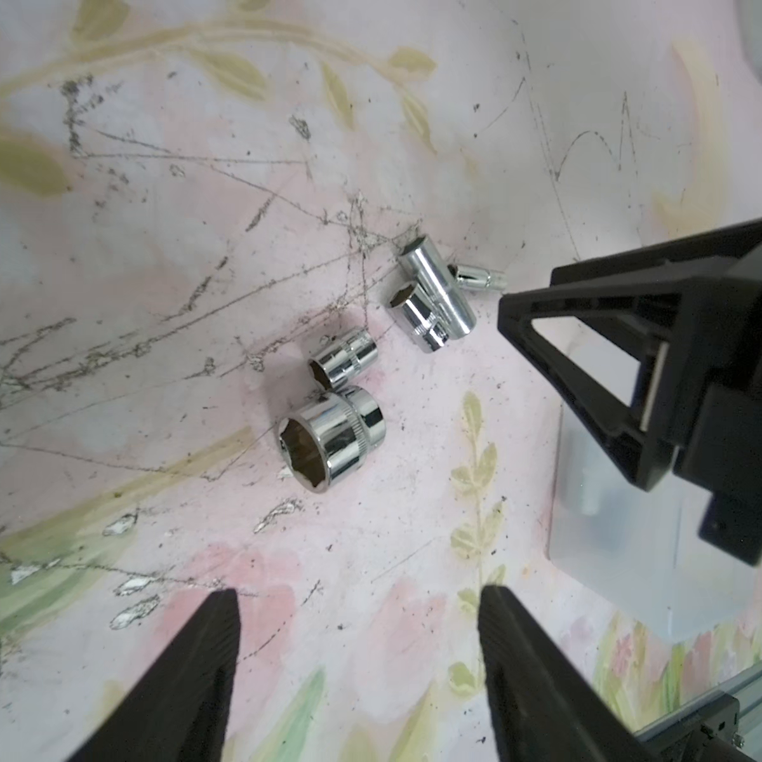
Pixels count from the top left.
Operator: how much further forward from the fingertips to the shiny steel socket seen at <331, 432>
Reply in plain English.
Robot: I'd say 0.064 metres.
Operator: Required end-effector translation to the short socket seen at <352, 353>? Reply in plain English.
Robot: Move the gripper 0.002 metres to the left, 0.017 metres up and 0.094 metres forward.
Operator: How far does the shiny steel socket seen at <331, 432> sit to either side of the jaws? Reply in plain English.
Robot: About 0.010 metres to the left.
